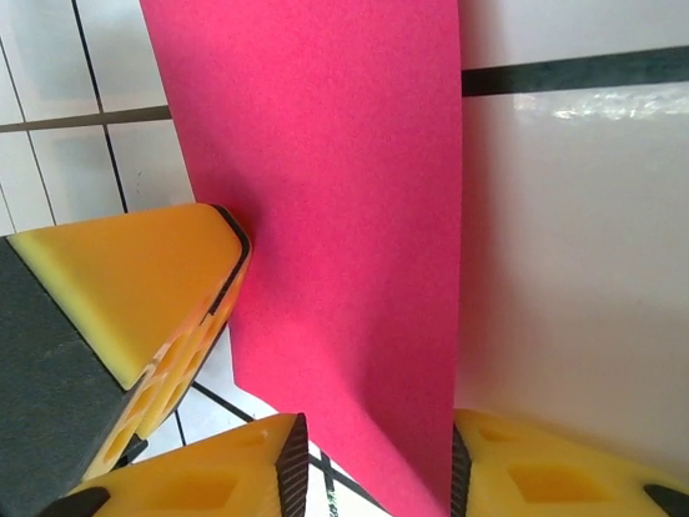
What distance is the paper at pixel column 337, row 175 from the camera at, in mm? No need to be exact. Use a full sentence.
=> From the viewpoint of this photo, the paper at pixel column 337, row 175 is 95 millimetres away.
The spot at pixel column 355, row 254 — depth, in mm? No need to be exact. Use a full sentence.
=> The distance between the lens and the spot at pixel column 355, row 254 is 98 millimetres.
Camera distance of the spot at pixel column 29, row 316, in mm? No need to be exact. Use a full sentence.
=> The camera depth at the spot at pixel column 29, row 316 is 91 millimetres.
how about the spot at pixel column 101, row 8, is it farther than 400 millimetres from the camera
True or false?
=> False
